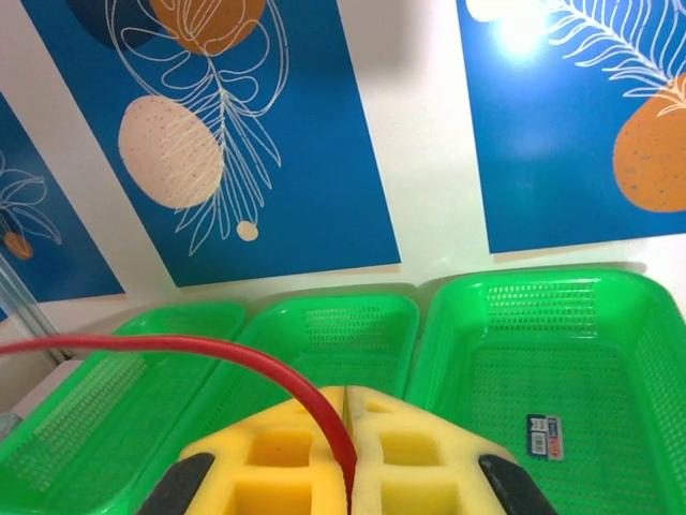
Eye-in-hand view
Give the true size of the small label at pixel x=543, y=428 along its longest axis. Roughly is fine. Use a full sentence. The true length of the small label at pixel x=543, y=428, not its pixel size, is 0.05 metres.
